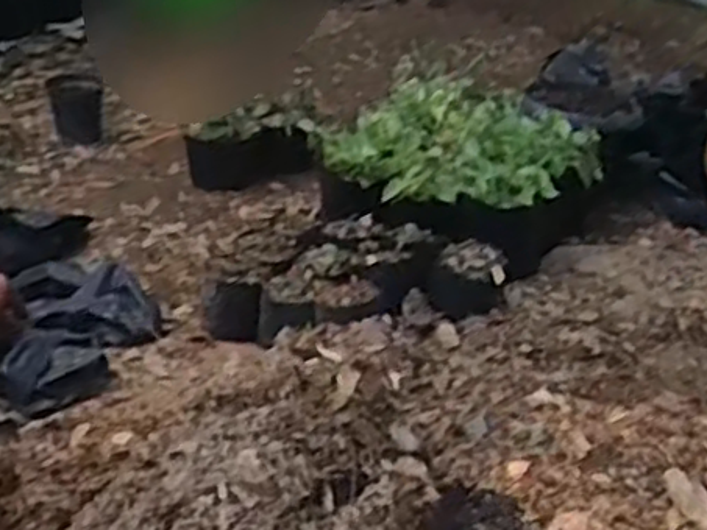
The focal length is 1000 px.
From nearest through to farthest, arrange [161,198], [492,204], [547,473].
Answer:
[547,473], [492,204], [161,198]

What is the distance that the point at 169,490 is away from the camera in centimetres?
77.9

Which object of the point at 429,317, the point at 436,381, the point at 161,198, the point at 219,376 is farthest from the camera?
the point at 161,198

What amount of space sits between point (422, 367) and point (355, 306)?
0.517 ft

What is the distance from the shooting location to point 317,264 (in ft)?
4.695

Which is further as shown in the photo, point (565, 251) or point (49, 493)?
point (565, 251)

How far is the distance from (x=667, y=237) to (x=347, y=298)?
0.748 meters

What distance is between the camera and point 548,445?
2.888 ft

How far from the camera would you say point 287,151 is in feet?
6.273

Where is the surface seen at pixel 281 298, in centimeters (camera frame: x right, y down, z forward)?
(-9.8, 4.6, 136.6)

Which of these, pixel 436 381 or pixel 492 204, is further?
pixel 492 204

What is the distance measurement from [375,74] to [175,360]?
1.292 metres

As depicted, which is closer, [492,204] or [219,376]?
[219,376]

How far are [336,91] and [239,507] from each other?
177.1cm

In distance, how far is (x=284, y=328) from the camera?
1.350 m

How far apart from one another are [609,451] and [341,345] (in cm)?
43.1

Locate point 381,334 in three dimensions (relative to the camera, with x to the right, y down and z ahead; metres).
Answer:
(0.035, 0.087, 1.245)

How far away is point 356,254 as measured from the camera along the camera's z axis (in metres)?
1.426

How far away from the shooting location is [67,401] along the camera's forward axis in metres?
1.201

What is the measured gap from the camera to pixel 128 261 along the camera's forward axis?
156.4 cm

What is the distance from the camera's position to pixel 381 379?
1.118 metres

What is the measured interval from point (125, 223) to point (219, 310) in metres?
0.409

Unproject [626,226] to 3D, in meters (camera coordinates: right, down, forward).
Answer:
(0.508, -0.071, 1.856)
